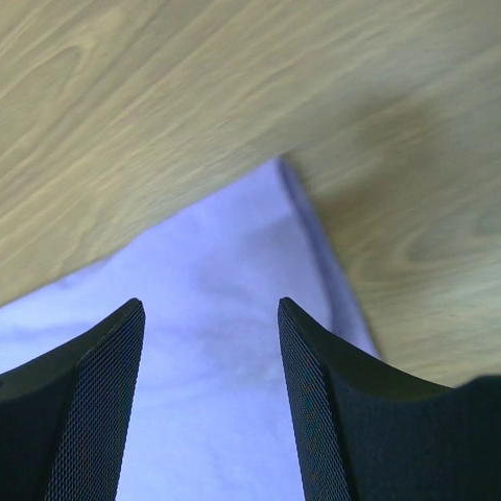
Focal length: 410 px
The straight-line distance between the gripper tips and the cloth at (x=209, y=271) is 6.7 cm.
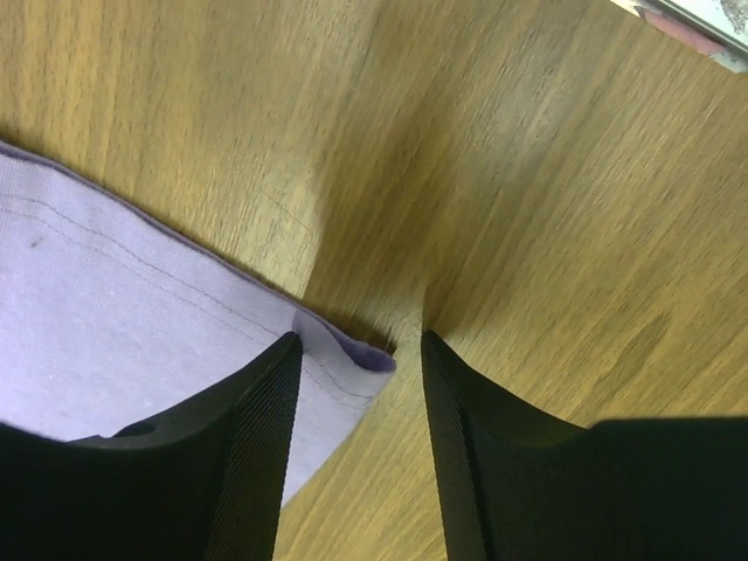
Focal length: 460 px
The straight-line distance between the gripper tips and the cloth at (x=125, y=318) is 8.2 cm.
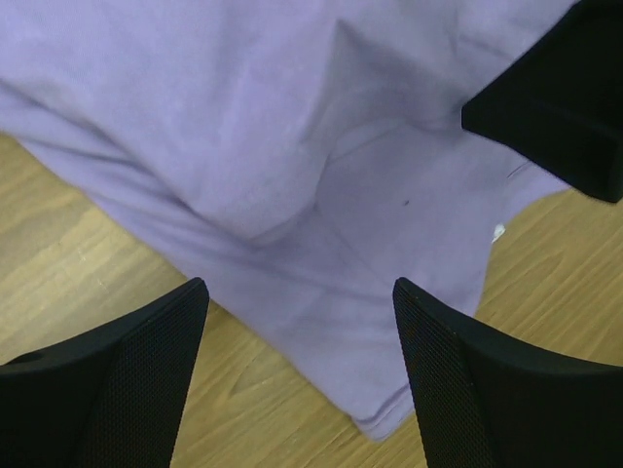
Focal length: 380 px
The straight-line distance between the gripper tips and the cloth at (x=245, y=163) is 8.5 cm.
